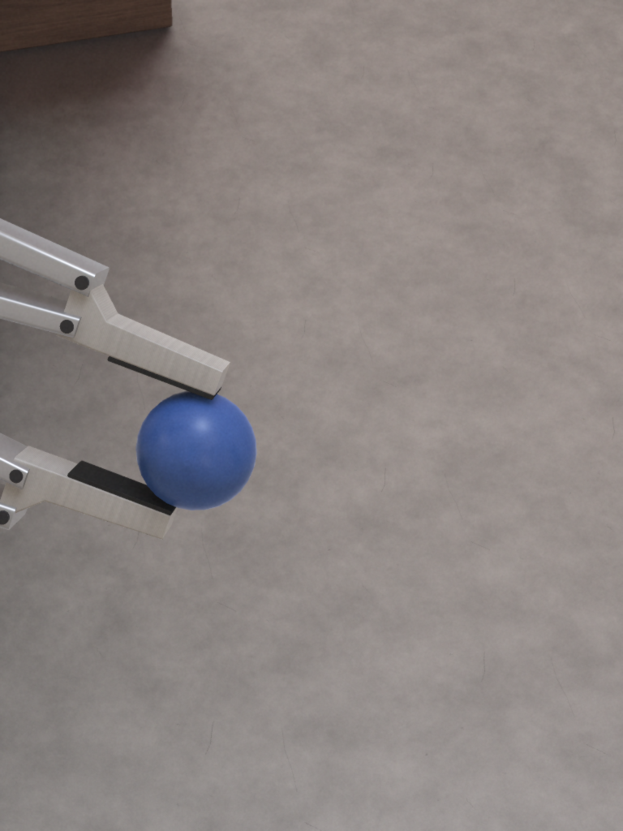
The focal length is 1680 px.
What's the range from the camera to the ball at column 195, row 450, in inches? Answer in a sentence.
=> That's 21.1in.
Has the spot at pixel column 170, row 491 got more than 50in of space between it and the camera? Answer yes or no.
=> No.
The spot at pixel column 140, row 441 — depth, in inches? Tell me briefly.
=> 21.5in.
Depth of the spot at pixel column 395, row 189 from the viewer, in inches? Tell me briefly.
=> About 87.1in.
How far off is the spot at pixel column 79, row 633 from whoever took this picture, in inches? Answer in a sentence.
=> It's about 64.1in away.
